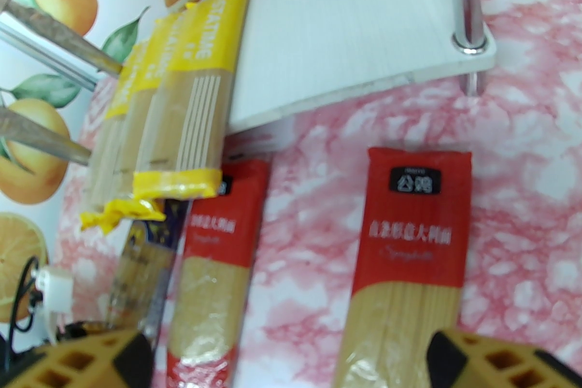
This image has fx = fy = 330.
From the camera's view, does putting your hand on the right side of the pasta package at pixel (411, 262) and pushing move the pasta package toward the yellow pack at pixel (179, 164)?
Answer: yes
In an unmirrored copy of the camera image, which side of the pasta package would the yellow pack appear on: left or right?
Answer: left
